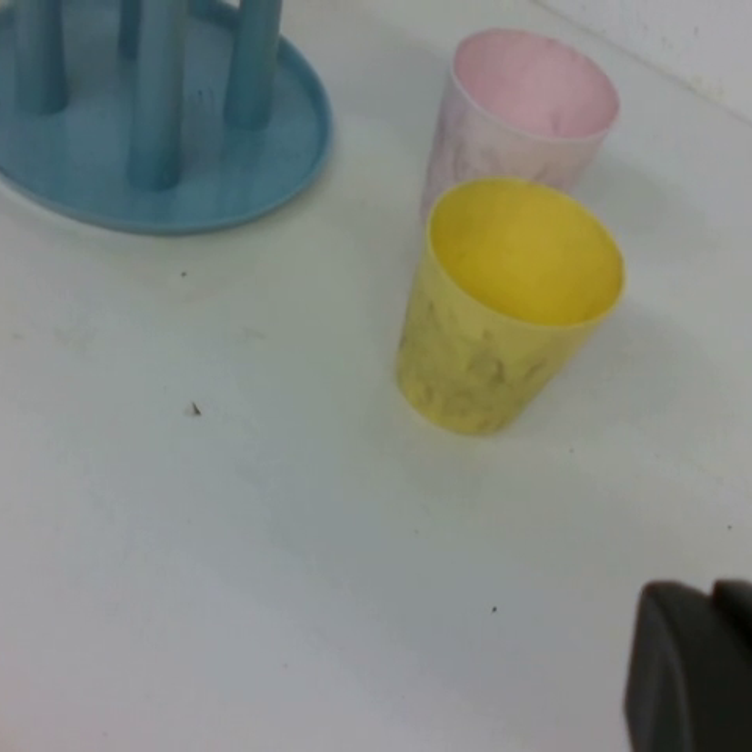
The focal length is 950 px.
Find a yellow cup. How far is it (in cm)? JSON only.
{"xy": [520, 273], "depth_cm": 39.8}
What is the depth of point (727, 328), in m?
0.478
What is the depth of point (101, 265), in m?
0.419
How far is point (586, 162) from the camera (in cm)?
42.3
